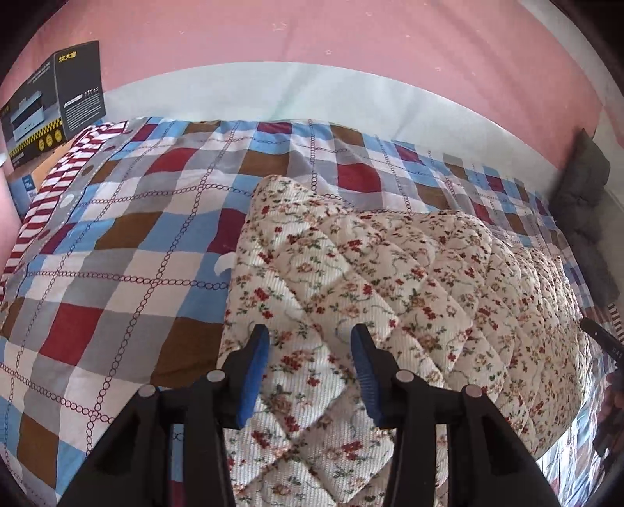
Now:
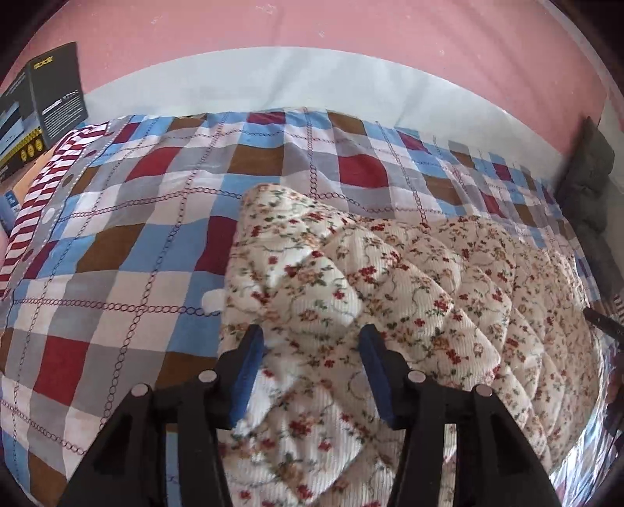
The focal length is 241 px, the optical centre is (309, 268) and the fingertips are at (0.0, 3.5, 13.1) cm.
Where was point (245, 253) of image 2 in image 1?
[255, 226]
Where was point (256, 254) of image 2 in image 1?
[264, 225]
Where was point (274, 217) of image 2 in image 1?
[281, 200]
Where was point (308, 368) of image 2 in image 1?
[302, 313]
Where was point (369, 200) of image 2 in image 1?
[362, 202]
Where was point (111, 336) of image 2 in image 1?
[125, 304]
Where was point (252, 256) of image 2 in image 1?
[261, 227]
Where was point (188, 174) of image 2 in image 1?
[203, 172]
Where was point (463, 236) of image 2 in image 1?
[441, 225]
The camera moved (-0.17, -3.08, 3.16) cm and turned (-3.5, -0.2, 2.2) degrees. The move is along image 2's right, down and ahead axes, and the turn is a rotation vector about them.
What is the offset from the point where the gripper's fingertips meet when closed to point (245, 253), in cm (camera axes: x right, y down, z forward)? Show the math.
In image 1: (255, 226)
Lens distortion: small
With the camera's turn undone = (255, 226) rotated by (3.5, 0.2, -2.2) degrees = (253, 213)
Disparity in y = 213 - 253 = -40 px
Pixels from centre = 213 - 268 = -55 px
Depth = (focal length × move down - pixels from centre × move ahead) / disparity = (241 × (-3.08) - (-55) × 3.16) / (-40) = (-742.28 - (-173.8)) / (-40) = -568.48 / (-40) = 14.2 cm
Right of the camera = (x - centre x) × depth / focal length = (245 - 309) × 14.2 / 241 = -3.8 cm
Down from the camera = (y - centre y) × depth / focal length = (253 - 268) × 14.2 / 241 = -0.9 cm
From the fingertips = (right, down, depth) - fingertips = (-3.8, -0.9, 14.2) - (0.0, 3.5, 13.1) = (-3.8, -4.4, 1.1) cm
Between the fingers? no
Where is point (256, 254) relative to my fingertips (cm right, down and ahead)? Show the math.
In image 1: (264, 225)
Lens distortion: small
With the camera's turn undone = (264, 225) rotated by (3.5, 0.2, -2.2) degrees = (262, 211)
Disparity in y = 211 - 254 = -43 px
Pixels from centre = 211 - 268 = -57 px
Depth = (focal length × move down - pixels from centre × move ahead) / disparity = (241 × (-3.08) - (-57) × 3.16) / (-43) = (-742.28 - (-180.12)) / (-43) = -562.16 / (-43) = 13.1 cm
Right of the camera = (x - centre x) × depth / focal length = (256 - 309) × 13.1 / 241 = -2.9 cm
Down from the camera = (y - centre y) × depth / focal length = (254 - 268) × 13.1 / 241 = -0.8 cm
From the fingertips = (right, down, depth) - fingertips = (-2.9, -0.8, 13.1) - (0.0, 3.5, 13.1) = (-2.9, -4.3, 0.0) cm
Between the fingers? no
